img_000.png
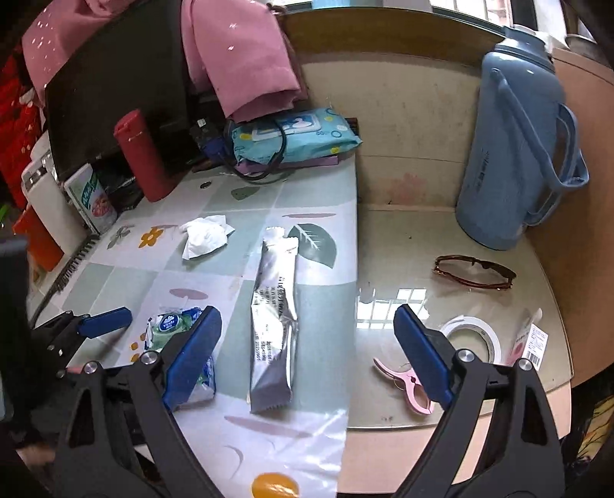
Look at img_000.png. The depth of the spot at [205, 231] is 22 centimeters.
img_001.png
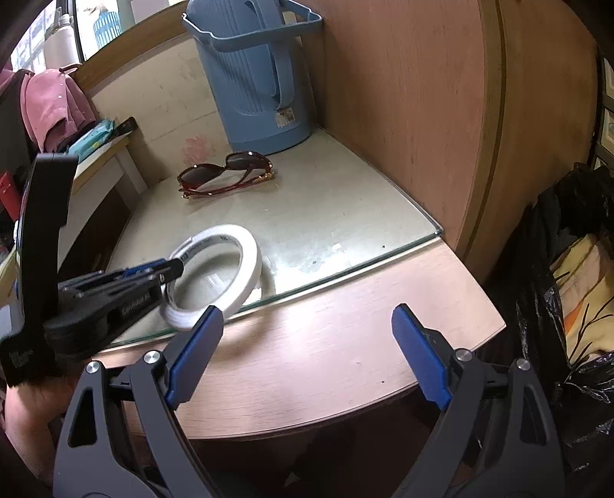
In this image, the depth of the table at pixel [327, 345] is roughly 15 centimeters.
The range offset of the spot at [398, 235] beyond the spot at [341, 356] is 5 centimeters.
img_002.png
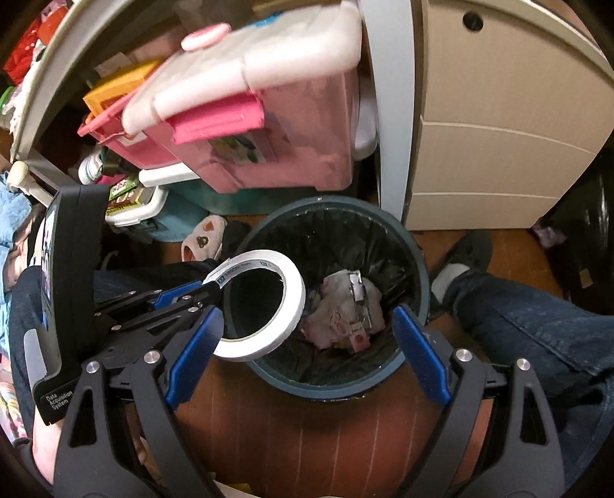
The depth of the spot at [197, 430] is 51 centimeters.
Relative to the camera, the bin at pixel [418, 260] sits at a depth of 27 centimeters.
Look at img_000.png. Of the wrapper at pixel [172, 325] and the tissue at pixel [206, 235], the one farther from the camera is the tissue.
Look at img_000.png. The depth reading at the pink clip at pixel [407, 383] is 22 centimeters.
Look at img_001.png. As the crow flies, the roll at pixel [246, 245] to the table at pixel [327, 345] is 10 centimeters.
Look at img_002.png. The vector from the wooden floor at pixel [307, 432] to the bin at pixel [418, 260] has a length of 51 centimeters.
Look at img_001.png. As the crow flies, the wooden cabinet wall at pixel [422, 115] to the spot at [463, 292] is 14 centimeters.
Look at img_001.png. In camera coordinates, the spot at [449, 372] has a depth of 6 centimeters.
